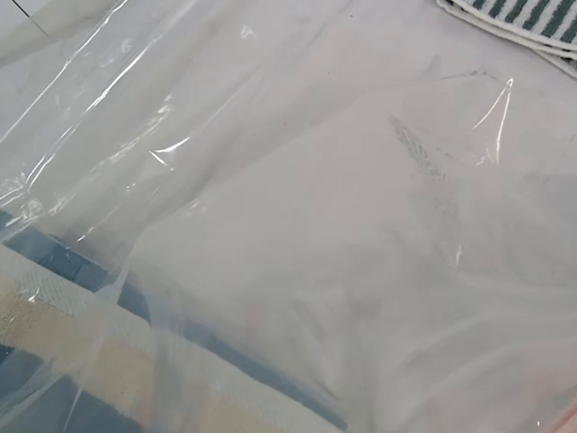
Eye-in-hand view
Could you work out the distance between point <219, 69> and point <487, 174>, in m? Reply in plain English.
A string stretched from point <219, 69> to point <487, 174> would measure 0.237 m.
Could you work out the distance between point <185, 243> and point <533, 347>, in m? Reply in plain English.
A string stretched from point <185, 243> to point <533, 347> would measure 0.251 m.
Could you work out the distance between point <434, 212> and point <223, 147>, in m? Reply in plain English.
A string stretched from point <434, 212> to point <223, 147> would measure 0.173 m.
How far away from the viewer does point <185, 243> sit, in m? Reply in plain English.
By my estimate, point <185, 243> is 0.377 m from the camera.
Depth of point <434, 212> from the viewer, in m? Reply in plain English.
Point <434, 212> appears at a camera distance of 0.337 m.
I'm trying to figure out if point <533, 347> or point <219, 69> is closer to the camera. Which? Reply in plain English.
Comparing how far point <533, 347> and point <219, 69> are from the camera, the nearer is point <533, 347>.
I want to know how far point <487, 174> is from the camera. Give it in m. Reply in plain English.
From the viewpoint of this photo, point <487, 174> is 0.337 m away.
